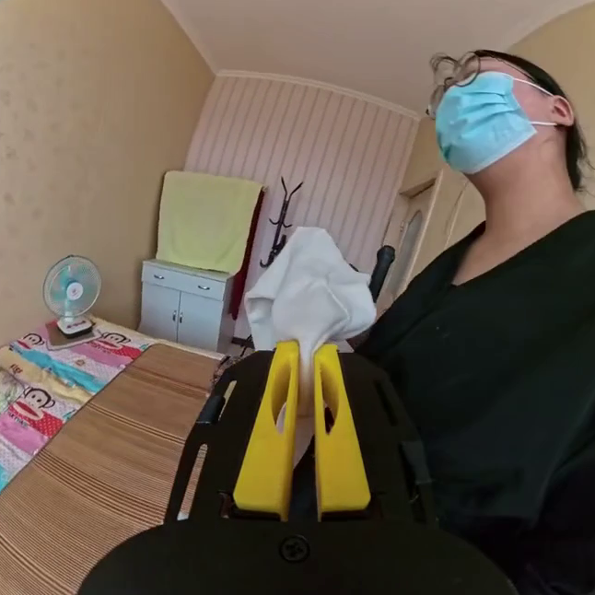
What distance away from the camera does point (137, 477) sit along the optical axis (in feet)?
1.687

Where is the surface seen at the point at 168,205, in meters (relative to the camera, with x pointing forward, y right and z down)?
(1.941, -1.043, -0.779)

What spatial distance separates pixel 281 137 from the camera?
204.0 cm

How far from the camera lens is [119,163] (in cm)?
137.6

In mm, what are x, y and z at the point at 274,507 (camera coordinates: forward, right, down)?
(51, -7, 52)

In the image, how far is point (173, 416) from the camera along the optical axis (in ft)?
2.527

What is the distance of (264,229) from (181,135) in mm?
1123

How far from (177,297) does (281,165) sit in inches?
53.93

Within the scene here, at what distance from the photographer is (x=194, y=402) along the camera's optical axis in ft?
2.840

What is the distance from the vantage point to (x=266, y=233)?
2223mm

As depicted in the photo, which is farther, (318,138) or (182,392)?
(318,138)

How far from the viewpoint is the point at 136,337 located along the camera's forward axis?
3.878 feet

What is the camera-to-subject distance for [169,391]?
0.879 meters

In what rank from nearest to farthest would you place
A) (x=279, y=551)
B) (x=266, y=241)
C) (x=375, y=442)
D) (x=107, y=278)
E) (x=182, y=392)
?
(x=279, y=551), (x=375, y=442), (x=182, y=392), (x=107, y=278), (x=266, y=241)

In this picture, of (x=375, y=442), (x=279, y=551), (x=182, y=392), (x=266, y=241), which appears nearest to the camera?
(x=279, y=551)

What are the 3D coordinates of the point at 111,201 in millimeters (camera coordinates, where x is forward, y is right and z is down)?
(1430, -1210, -687)

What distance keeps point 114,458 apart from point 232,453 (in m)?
0.805

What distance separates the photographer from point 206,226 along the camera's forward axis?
1.972 m

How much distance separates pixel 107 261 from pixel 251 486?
1995 mm

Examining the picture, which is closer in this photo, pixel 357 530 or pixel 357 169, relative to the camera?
pixel 357 530

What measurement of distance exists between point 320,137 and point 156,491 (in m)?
2.484

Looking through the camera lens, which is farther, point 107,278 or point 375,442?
point 107,278

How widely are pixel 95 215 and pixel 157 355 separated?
103.8cm
